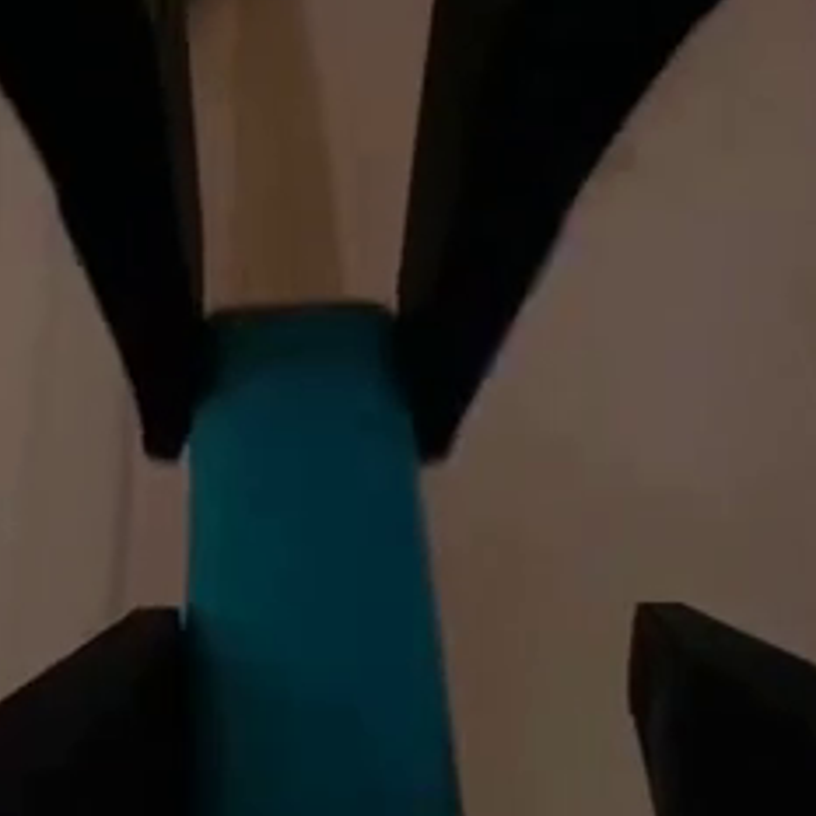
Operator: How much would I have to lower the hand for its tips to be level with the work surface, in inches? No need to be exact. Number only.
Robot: 4
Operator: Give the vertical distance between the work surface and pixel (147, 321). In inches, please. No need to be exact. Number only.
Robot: 5
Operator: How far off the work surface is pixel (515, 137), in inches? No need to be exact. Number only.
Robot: 5
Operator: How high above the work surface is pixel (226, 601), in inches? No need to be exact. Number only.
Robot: 5
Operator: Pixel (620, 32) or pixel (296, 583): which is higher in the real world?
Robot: pixel (620, 32)
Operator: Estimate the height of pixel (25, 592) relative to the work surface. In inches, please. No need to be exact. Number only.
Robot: 0
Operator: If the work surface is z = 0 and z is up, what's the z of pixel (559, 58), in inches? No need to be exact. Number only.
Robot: 6
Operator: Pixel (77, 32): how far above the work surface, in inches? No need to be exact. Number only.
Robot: 6
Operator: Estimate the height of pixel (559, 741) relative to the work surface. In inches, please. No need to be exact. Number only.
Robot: 0
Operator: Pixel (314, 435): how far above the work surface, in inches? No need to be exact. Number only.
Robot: 4
